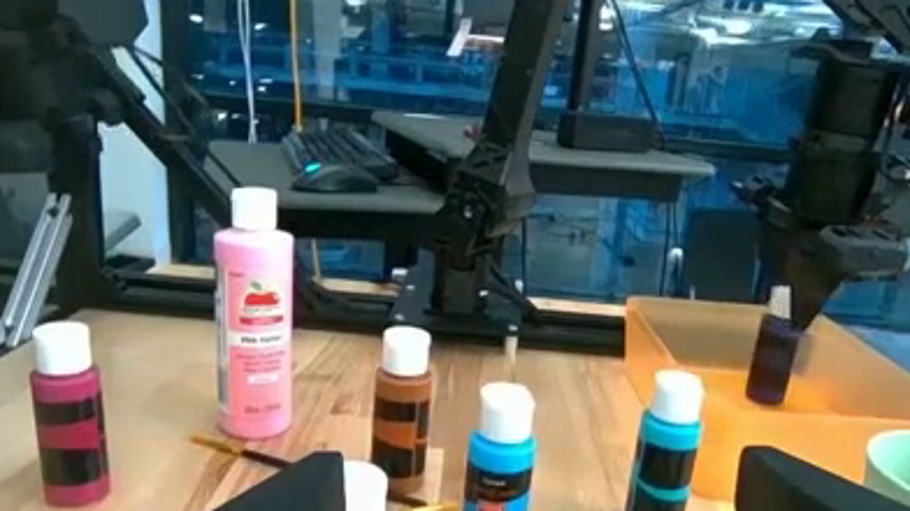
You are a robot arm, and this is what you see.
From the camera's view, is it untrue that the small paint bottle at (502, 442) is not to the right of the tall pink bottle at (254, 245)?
yes
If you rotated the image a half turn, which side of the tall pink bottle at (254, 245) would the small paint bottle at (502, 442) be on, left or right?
left
